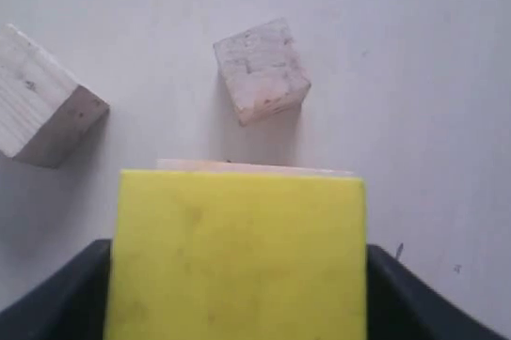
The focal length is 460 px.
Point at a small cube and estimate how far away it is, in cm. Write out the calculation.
Position in the image: (262, 70)
Edges: (227, 85), (298, 58)
Size in pixels = √((298 − 227)² + (85 − 58)²) = 76 px
Actual size ≈ 3.8 cm
Distance from the camera = focal length × actual size ÷ size in pixels = 460 × 3.8 ÷ 76 = 23.0 cm
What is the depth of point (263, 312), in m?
0.106
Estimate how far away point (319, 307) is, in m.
0.106
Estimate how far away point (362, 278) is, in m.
0.105
